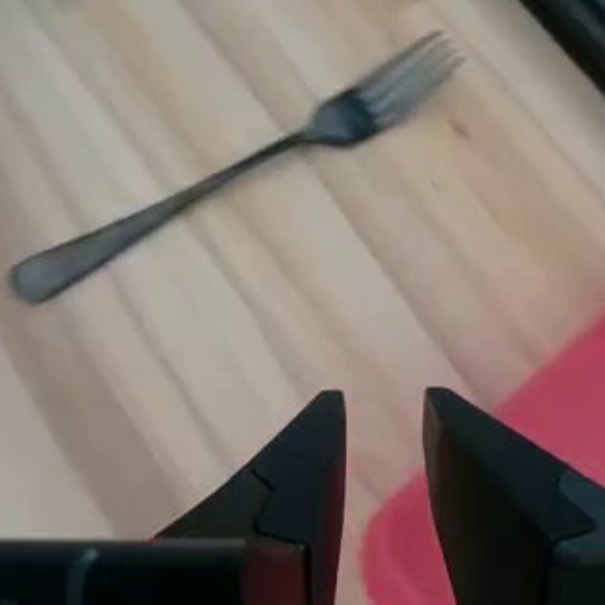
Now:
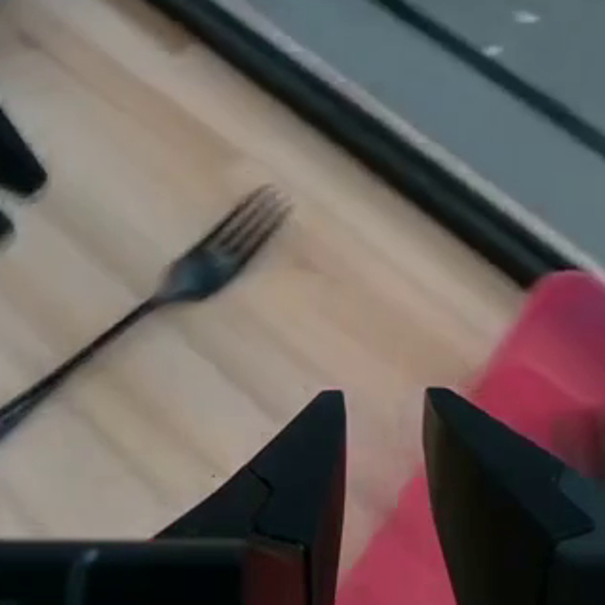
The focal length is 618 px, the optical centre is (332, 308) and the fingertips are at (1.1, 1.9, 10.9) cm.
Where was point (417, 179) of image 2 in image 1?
out of view
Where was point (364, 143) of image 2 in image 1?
[559, 1]
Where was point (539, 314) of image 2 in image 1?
out of view
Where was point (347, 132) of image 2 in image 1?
out of view
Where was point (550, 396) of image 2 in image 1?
out of view
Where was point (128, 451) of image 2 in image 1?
[246, 287]
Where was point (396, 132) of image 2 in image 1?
out of view
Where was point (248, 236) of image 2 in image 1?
[408, 89]
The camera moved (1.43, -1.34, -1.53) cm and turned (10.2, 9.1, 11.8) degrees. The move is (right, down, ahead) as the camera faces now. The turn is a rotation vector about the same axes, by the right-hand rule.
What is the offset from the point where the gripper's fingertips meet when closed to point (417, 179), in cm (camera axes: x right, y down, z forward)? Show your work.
Same point in image 1: out of view, so can't triangulate
Depth by eye ≈ 31.3 cm
Right of the camera = (x - centre x) * depth / focal length = (417 - 332) * 31.3 / 618 = 4.3 cm
Down from the camera = (y - centre y) * depth / focal length = (179 - 308) * 31.3 / 618 = -6.5 cm
From the fingertips = (right, down, depth) - fingertips = (4.3, -6.5, 31.3) - (1.1, 1.9, 10.9) = (3.2, -8.4, 20.4) cm
If I closed now, would that point be between the fingertips? no
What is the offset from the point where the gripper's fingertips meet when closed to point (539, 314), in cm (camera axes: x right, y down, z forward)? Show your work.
Same point in image 1: out of view, so can't triangulate
Depth by eye ≈ 26.3 cm
Right of the camera = (x - centre x) * depth / focal length = (539 - 332) * 26.3 / 618 = 8.8 cm
Down from the camera = (y - centre y) * depth / focal length = (314 - 308) * 26.3 / 618 = 0.3 cm
From the fingertips = (right, down, depth) - fingertips = (8.8, 0.3, 26.3) - (1.1, 1.9, 10.9) = (7.7, -1.6, 15.4) cm
If I closed now, would that point be between the fingertips? no
